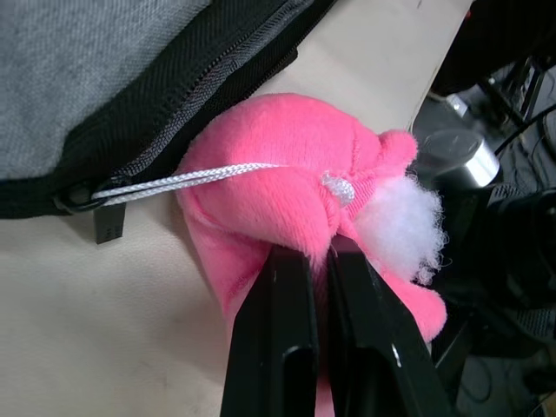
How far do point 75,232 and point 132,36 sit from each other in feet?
0.181

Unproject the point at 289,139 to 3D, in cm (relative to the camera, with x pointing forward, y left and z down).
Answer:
(9.2, -0.3, -1.8)

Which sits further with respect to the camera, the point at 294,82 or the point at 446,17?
the point at 446,17

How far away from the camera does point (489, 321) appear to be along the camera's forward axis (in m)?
0.238

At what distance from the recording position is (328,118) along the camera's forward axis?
10.2cm

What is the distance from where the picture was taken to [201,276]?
100 mm

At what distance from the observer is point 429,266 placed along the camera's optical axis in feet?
0.374

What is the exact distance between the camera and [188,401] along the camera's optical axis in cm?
9.4

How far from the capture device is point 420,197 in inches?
4.62

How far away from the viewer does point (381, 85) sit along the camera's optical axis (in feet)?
0.569

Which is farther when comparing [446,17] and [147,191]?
[446,17]

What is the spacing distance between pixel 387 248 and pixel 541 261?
0.545 feet

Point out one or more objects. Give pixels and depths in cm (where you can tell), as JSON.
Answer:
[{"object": "pink blob", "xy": [286, 174], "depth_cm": 8.3}, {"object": "white cord", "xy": [191, 180]}]

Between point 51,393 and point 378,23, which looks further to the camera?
point 378,23

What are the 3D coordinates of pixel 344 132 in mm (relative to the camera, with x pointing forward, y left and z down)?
(104, -20, -23)

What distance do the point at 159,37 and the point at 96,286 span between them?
0.066m

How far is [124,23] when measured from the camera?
0.216ft
